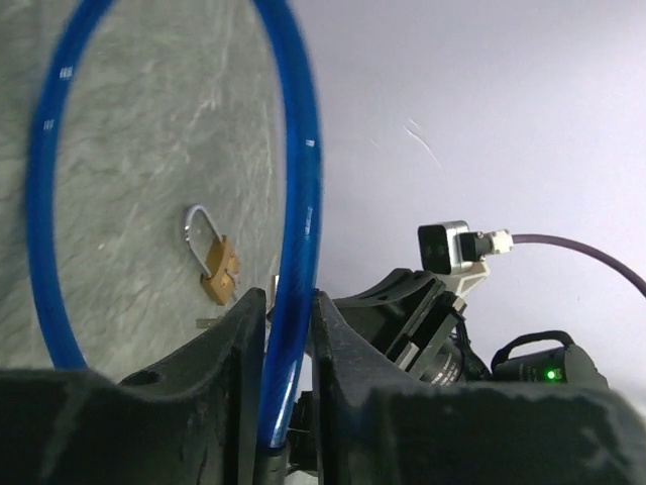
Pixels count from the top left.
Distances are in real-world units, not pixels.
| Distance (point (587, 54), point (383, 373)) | 64.9 cm. |
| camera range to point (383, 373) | 8.0 cm. |
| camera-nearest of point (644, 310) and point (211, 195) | Point (211, 195). |
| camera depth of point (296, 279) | 13.9 cm. |
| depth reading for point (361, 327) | 31.3 cm. |
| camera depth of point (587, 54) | 57.0 cm. |
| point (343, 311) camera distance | 30.8 cm. |
